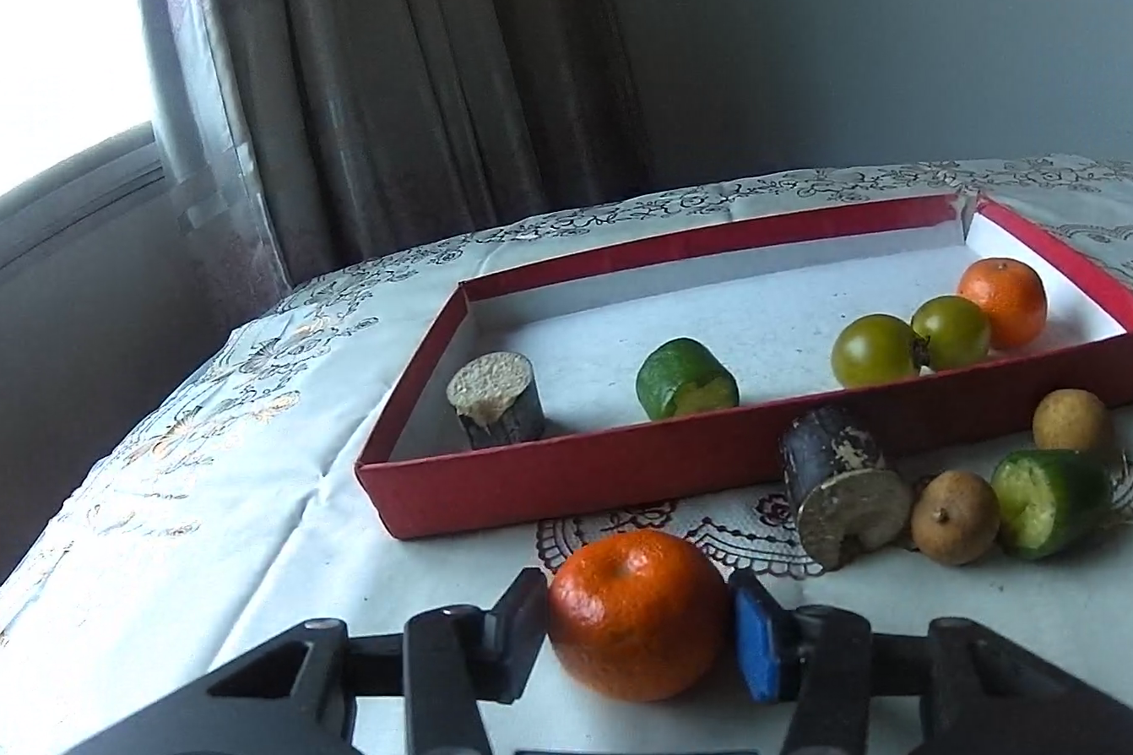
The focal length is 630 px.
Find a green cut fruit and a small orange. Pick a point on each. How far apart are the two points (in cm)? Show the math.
Green cut fruit: at (680, 379), depth ≈ 21.5 cm
Small orange: at (637, 604), depth ≈ 12.5 cm
Difference across the image ≈ 5.5 cm
Depth difference = 21.5 - 12.5 = 9.0 cm
Total distance = √(difference across the image² + depth difference²) = √(5.5² + 9.0²) = 10.5 cm
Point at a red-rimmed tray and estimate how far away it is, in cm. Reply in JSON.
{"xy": [764, 291], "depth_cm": 33.3}
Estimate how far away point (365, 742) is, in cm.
14.7
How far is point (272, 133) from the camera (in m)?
0.586
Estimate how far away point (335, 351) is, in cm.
41.2
